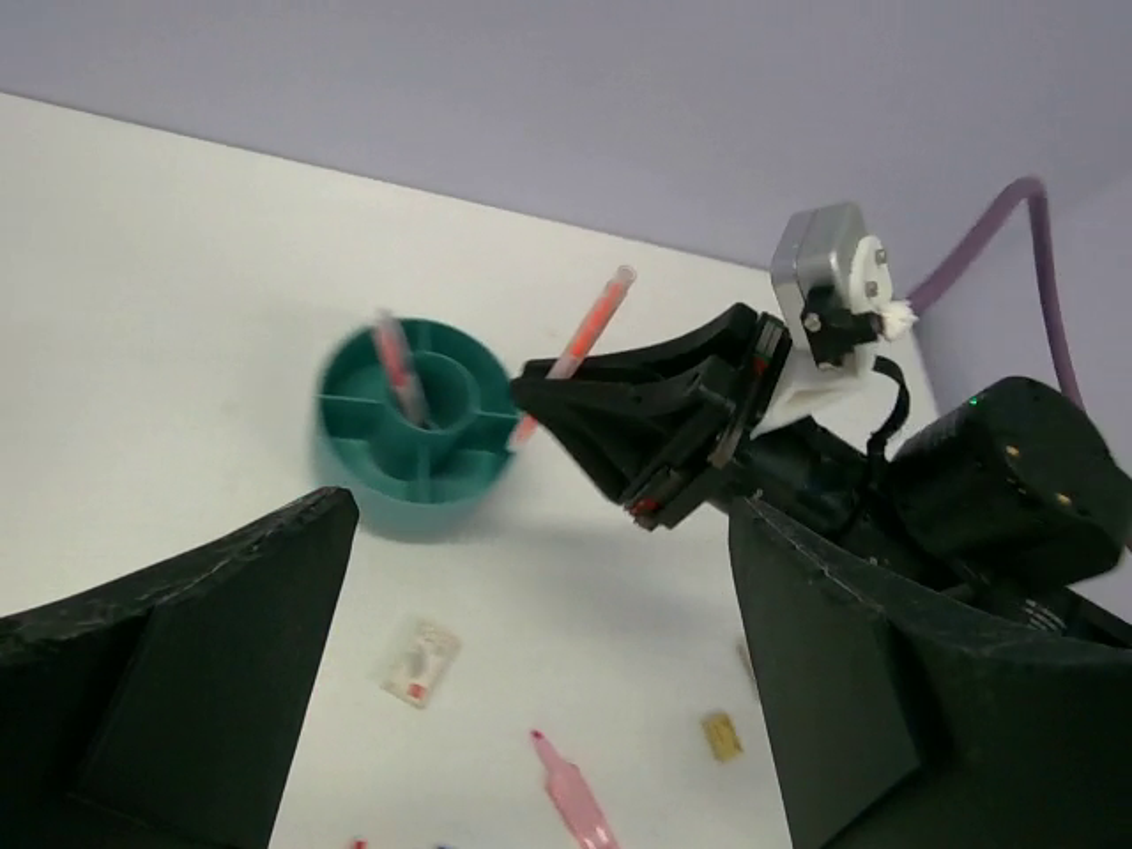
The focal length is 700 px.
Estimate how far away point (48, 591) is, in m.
0.444
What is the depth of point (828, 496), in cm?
28.3
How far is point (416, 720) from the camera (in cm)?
49.7
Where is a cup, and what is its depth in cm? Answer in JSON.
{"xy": [411, 430], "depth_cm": 46.4}
